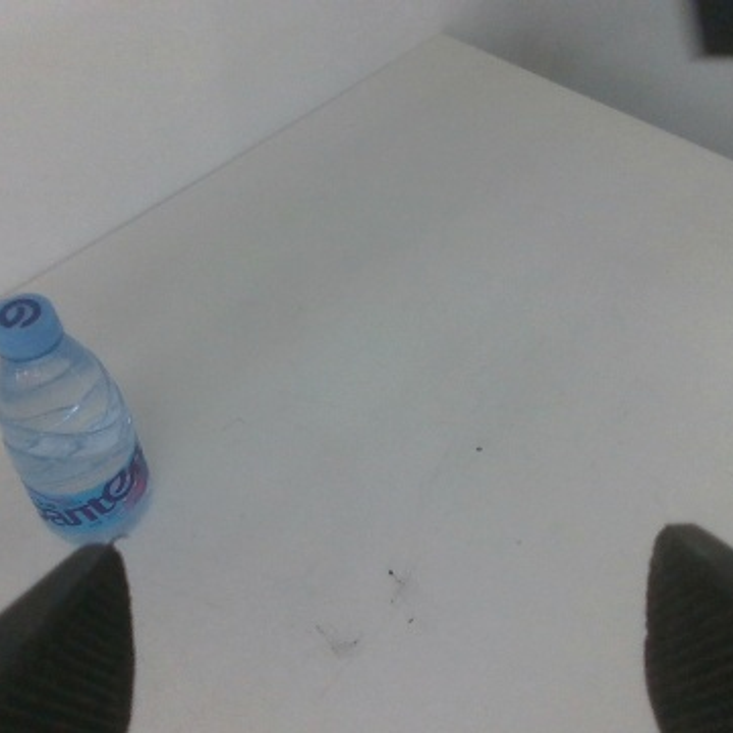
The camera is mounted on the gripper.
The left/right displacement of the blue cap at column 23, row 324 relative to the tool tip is 0.156m to the left.
